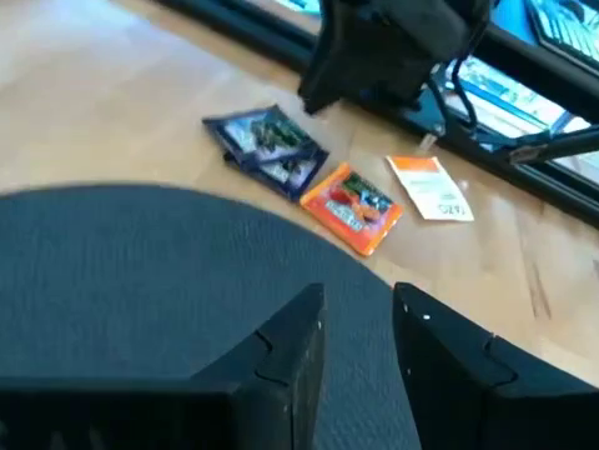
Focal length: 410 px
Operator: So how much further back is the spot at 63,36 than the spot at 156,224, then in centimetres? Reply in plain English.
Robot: by 8.8 cm
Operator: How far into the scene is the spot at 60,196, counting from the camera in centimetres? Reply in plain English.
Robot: Somewhere near 23.1 cm.
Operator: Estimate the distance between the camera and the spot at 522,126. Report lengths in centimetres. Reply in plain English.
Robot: Roughly 50.7 cm.
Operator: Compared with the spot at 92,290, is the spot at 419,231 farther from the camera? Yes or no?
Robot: Yes
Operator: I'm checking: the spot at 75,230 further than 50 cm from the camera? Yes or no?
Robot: No
